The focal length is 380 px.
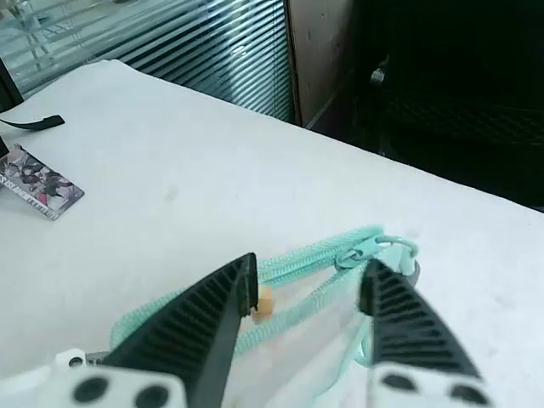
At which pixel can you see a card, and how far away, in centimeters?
(38, 189), 45.9 centimeters

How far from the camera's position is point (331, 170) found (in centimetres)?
52.4

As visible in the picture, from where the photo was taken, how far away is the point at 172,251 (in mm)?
430

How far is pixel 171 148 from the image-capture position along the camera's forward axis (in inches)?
21.98

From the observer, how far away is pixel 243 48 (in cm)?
113.3

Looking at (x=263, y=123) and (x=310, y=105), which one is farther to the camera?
(x=310, y=105)

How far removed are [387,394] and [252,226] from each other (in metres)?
0.388

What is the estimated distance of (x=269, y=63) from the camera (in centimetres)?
125.9

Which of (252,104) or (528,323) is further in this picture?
(252,104)

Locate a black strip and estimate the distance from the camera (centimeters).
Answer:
[49, 122], 58.4 centimeters

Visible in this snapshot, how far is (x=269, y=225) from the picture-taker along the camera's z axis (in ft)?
1.499

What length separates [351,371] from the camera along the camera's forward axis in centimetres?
33.5

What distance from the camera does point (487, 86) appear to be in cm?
63.3

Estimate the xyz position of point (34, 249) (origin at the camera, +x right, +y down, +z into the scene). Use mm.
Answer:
(-275, 50, 431)

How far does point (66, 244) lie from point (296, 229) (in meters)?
0.262

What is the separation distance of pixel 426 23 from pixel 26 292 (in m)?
0.660

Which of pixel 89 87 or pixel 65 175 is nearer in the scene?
pixel 65 175

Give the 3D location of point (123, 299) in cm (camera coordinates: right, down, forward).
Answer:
(-15.7, 9.6, 38.7)

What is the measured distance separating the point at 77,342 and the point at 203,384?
0.335 metres
